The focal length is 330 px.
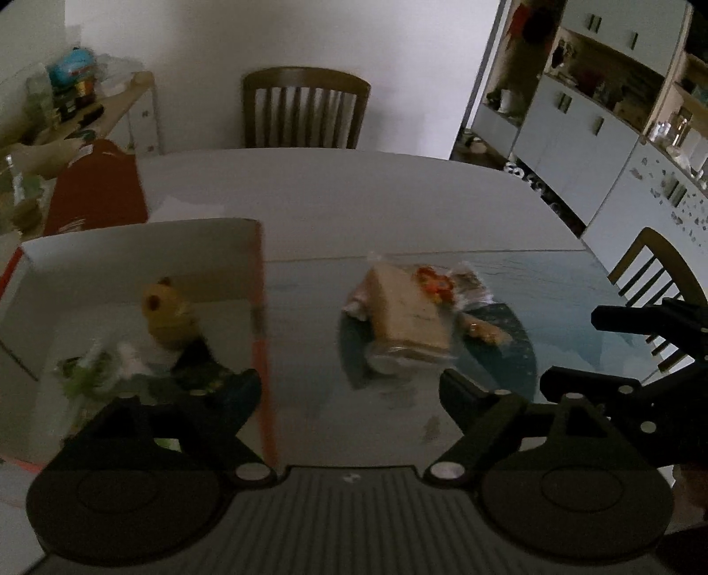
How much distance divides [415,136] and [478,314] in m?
1.21

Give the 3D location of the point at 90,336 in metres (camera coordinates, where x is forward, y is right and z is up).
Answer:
(0.282, -0.286, -0.046)

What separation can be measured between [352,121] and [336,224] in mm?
855

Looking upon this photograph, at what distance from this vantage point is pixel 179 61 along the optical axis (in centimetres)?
82.3

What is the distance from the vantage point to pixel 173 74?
0.85 metres

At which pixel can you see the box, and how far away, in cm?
(133,252), 26.7 cm

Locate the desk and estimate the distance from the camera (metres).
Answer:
[354, 195], 0.517 metres

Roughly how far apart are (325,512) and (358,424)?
0.25 metres

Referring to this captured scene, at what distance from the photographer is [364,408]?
0.981 ft

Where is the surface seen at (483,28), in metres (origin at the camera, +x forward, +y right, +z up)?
(0.946, 0.547, 1.091)

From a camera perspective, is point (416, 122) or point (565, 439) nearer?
point (565, 439)

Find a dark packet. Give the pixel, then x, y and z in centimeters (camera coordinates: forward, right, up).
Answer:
(199,367), at (26.7, -13.2, -6.4)

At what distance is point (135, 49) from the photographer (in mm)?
715

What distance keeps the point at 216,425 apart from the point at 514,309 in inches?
16.71

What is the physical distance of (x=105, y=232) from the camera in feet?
0.80

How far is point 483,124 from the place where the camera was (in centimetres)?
266.0

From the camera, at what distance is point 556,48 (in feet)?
5.34

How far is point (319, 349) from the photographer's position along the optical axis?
13.06 inches

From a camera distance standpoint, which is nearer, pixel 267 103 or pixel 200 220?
pixel 200 220

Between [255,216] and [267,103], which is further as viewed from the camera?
[267,103]
